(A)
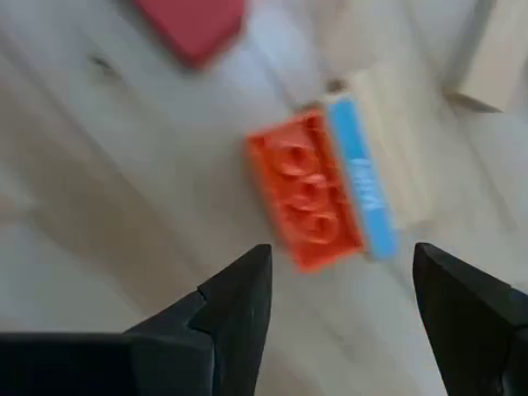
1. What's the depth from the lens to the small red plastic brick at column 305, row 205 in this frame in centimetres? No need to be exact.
about 15 cm
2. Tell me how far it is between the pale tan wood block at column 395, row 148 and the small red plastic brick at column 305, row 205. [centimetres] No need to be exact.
about 6 cm
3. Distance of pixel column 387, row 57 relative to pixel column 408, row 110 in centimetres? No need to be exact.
about 3 cm
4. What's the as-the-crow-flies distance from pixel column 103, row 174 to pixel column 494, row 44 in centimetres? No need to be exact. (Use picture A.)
about 19 cm
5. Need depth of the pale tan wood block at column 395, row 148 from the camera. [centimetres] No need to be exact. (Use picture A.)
about 17 cm
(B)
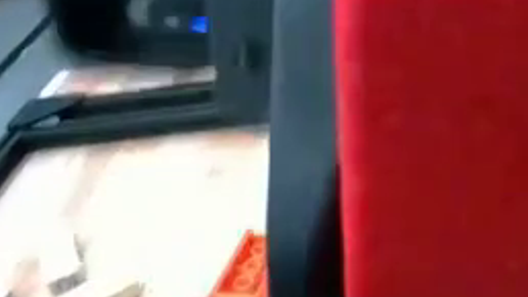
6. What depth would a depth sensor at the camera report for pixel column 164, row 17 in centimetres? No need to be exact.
about 15 cm
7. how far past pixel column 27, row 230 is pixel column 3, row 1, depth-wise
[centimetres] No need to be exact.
about 369 cm
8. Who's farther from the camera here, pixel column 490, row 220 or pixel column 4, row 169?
pixel column 4, row 169
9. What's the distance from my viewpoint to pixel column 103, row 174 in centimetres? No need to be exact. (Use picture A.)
about 16 cm
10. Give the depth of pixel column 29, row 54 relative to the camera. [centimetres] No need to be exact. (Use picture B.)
about 350 cm
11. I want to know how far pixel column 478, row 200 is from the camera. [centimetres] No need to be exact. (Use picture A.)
about 18 cm
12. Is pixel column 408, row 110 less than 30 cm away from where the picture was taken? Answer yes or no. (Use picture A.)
yes
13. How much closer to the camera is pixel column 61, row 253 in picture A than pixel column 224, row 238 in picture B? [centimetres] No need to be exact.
36 cm
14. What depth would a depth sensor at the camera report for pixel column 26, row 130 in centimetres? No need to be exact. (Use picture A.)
about 16 cm
